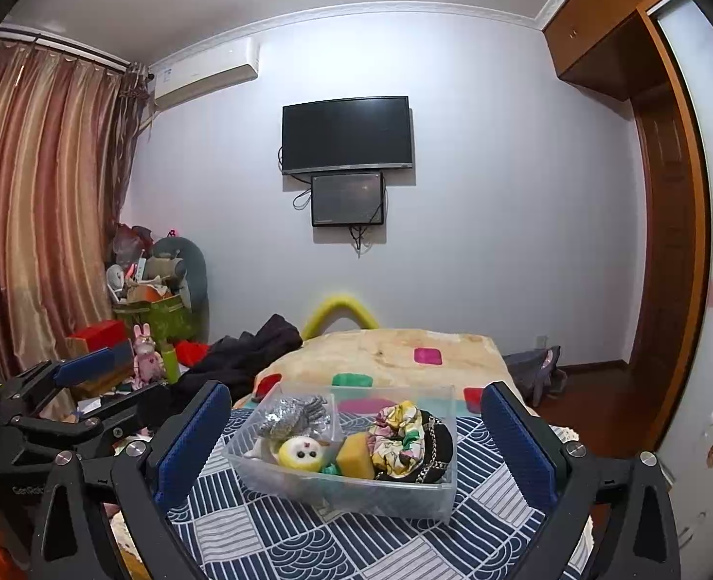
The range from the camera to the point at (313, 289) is 69 inches.
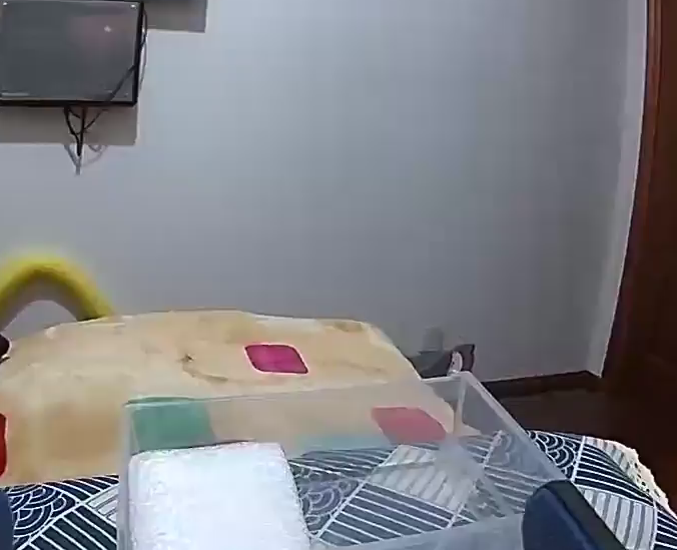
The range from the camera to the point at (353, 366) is 39 inches.
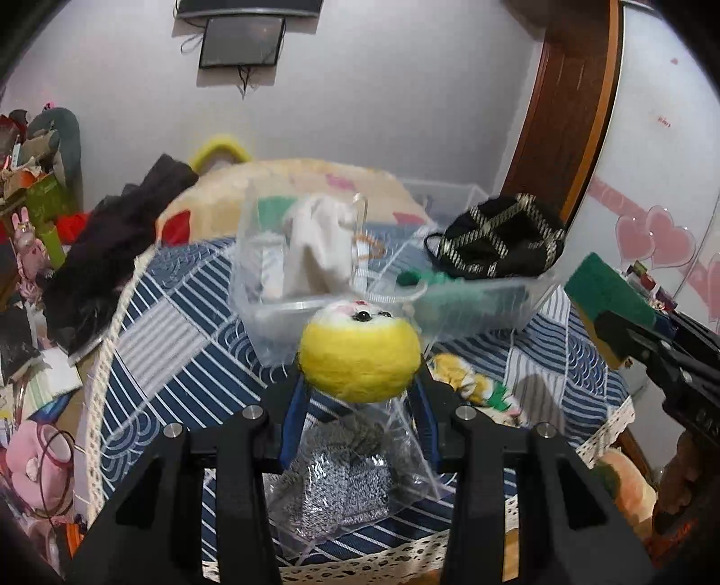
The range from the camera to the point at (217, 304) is 8 inches.
